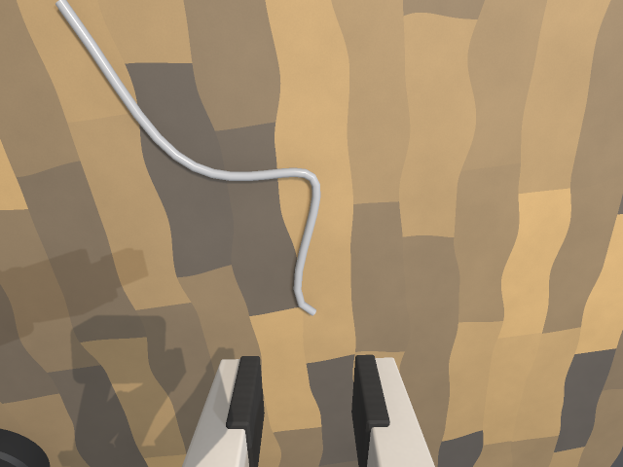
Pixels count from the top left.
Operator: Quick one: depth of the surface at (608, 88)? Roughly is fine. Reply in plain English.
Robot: 23cm or so.
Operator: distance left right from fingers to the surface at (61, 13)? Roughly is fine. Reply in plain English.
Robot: Around 13cm left.
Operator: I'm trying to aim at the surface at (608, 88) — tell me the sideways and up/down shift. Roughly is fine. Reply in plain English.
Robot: You'd go 20cm right and 7cm up.
